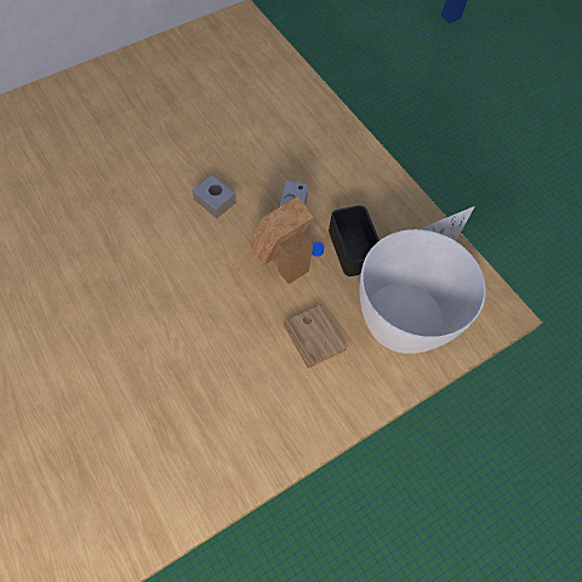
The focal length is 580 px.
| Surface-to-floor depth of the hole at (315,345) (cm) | 0.4 cm |
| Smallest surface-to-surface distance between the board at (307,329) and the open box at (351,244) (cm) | 9.1 cm |
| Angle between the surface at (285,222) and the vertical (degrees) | 75° |
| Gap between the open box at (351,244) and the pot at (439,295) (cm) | 2.0 cm |
